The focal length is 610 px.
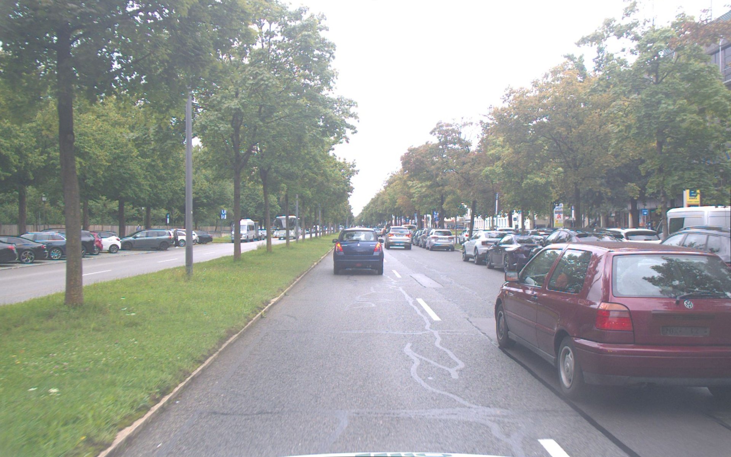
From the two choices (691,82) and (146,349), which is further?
(691,82)

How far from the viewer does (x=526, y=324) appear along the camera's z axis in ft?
23.2

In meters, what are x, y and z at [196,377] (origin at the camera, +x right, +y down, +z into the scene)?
(-1.74, 1.45, 6.12)

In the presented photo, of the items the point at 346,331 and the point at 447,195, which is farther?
the point at 447,195

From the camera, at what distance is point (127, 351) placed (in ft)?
21.3

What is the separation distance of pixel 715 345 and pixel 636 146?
613 inches

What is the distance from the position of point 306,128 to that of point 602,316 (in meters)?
17.7

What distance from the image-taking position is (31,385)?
5.13 m

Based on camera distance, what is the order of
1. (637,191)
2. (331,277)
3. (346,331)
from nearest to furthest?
1. (346,331)
2. (331,277)
3. (637,191)

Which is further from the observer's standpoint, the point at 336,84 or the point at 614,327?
the point at 336,84

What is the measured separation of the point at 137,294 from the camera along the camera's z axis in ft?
38.5

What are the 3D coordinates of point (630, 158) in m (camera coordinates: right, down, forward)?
(8.73, -2.12, 20.73)

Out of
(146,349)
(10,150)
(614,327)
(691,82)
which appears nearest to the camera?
(614,327)

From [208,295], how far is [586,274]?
7799 mm

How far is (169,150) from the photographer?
2007 cm

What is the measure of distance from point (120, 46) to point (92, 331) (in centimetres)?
363

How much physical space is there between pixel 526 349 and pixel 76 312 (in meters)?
6.03

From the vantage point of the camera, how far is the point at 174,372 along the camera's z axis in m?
5.79

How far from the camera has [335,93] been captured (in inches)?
840

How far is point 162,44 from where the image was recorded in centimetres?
716

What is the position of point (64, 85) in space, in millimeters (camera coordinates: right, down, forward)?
(-4220, -1829, 8466)

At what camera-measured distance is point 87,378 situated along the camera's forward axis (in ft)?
17.9

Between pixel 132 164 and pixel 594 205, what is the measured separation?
41524 mm
